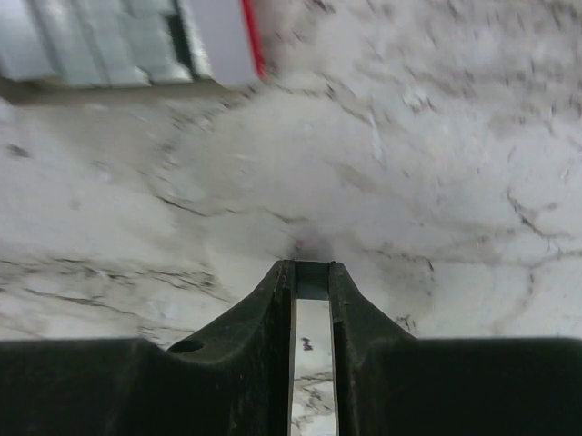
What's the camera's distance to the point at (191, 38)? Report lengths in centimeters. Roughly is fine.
11
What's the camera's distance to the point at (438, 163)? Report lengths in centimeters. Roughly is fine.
13
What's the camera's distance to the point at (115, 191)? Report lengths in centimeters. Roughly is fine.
15
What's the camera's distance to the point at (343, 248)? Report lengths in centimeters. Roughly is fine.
15
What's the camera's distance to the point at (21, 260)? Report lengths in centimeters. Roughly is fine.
17
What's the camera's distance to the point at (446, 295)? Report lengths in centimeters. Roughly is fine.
16
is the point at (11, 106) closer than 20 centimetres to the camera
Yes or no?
yes
